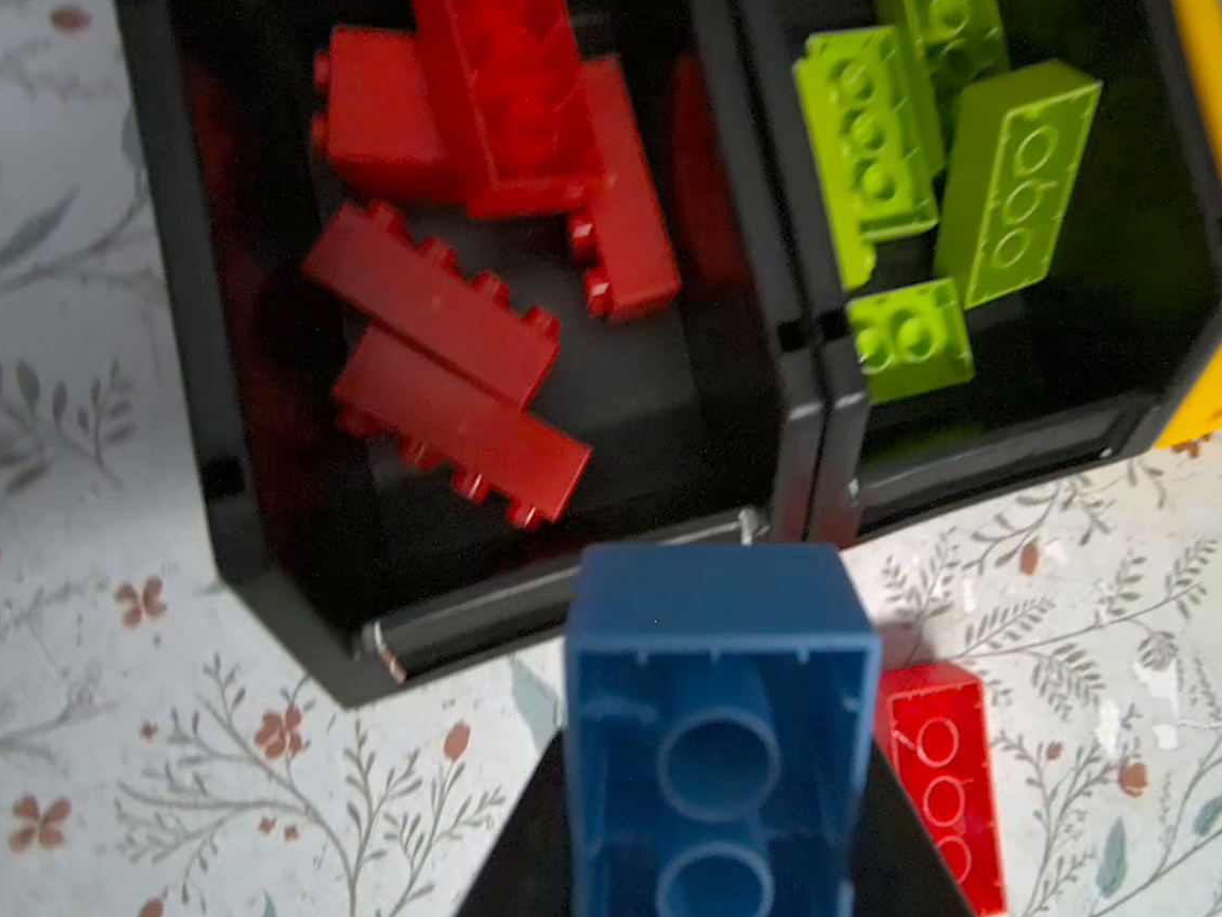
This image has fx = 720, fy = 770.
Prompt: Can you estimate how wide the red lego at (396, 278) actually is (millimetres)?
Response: It measures about 21 mm.

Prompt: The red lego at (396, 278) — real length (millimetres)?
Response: My estimate is 63 mm.

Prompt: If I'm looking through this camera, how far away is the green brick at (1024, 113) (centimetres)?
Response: I'd say 19.6 cm.

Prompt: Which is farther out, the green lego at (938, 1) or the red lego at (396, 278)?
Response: The green lego.

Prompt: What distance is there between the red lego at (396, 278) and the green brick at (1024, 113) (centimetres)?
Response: That's roughly 17.0 cm.

